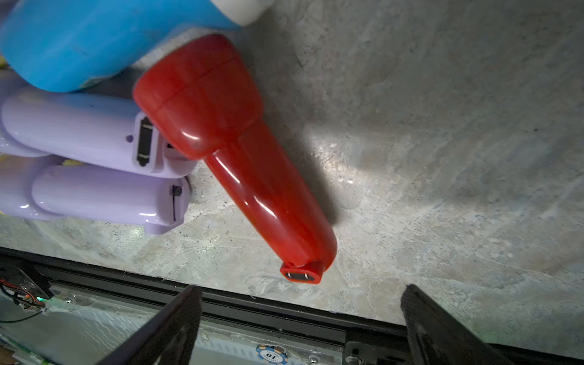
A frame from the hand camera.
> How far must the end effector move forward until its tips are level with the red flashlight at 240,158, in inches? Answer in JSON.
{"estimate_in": 0.9}
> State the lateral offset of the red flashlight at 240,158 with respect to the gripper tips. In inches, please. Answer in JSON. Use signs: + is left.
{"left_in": 1.0}
